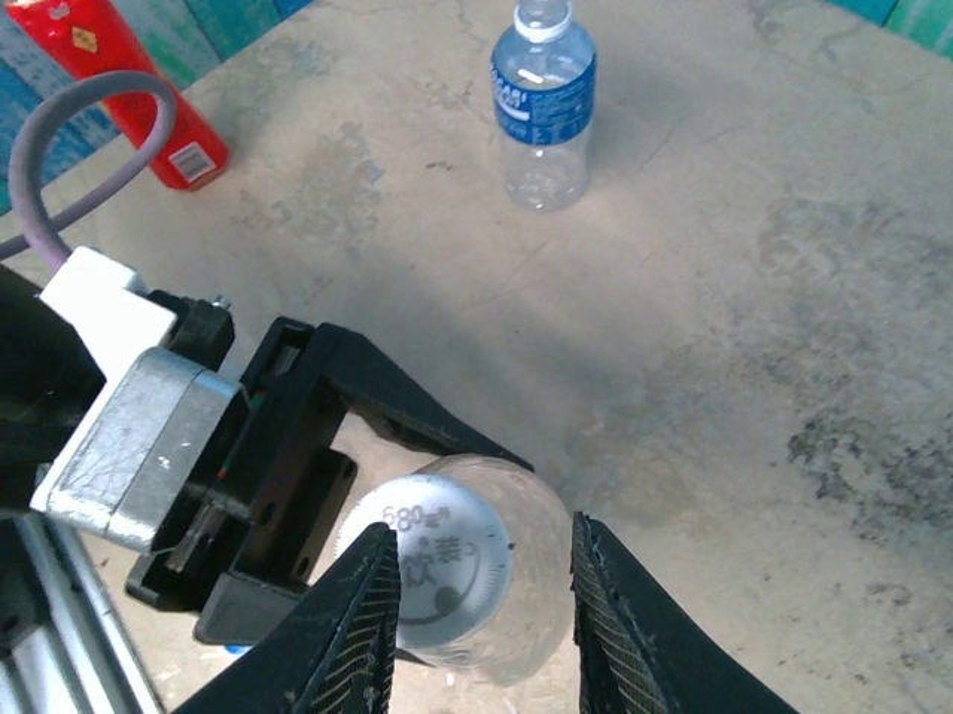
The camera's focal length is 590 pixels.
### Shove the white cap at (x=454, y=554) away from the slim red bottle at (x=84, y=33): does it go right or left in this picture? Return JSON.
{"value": "right"}

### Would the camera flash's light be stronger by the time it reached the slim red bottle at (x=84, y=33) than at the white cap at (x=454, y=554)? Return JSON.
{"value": "no"}

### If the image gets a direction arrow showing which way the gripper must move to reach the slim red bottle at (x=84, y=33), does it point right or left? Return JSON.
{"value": "left"}

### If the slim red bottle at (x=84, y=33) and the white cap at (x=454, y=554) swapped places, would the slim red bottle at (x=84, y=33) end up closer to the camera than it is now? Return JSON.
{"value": "yes"}

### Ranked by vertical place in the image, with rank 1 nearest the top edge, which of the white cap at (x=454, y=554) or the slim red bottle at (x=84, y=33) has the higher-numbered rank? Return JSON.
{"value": "the white cap"}

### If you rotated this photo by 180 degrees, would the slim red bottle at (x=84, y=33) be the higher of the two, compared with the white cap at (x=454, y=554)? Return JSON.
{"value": "no"}

